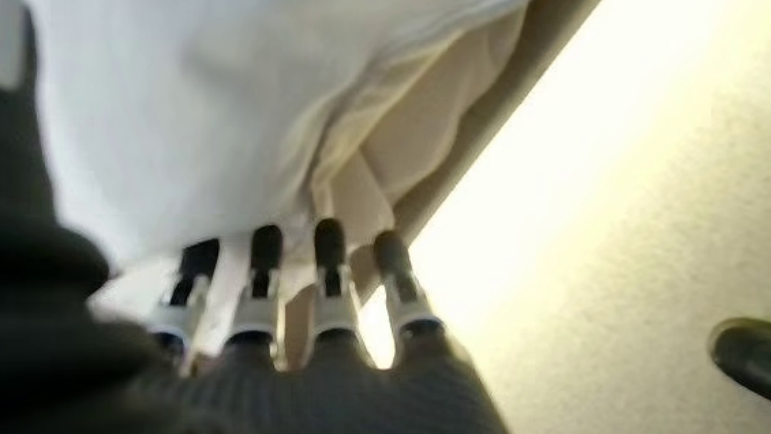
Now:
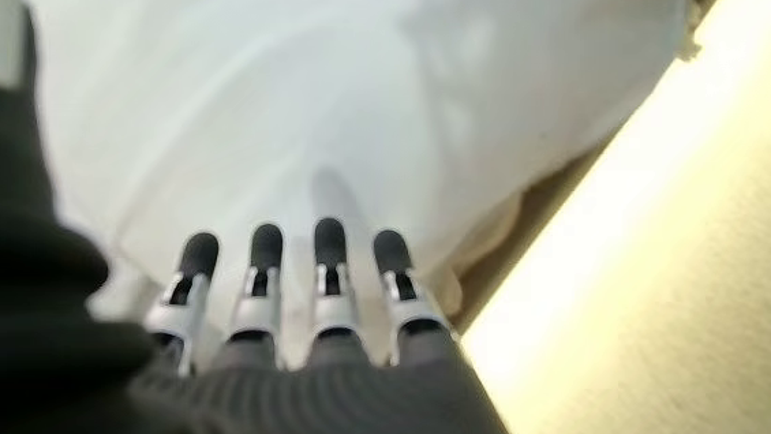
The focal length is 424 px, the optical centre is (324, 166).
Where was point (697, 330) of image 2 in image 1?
[615, 251]
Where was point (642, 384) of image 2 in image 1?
[561, 301]
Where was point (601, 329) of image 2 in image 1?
[527, 253]
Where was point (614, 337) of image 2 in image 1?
[539, 260]
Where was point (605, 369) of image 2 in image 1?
[528, 289]
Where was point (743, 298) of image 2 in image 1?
[658, 220]
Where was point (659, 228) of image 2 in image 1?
[588, 156]
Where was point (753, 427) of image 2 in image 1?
[660, 337]
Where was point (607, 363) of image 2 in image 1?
[531, 284]
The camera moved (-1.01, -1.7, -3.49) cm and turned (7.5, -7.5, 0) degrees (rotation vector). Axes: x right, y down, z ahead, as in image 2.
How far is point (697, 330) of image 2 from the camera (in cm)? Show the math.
In image 1: (615, 251)
Lens distortion: too large to triangulate
Depth by eye ≈ 39.5 cm
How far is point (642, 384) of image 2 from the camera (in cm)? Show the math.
In image 1: (561, 301)
Lens distortion: too large to triangulate
Depth by eye ≈ 41.0 cm
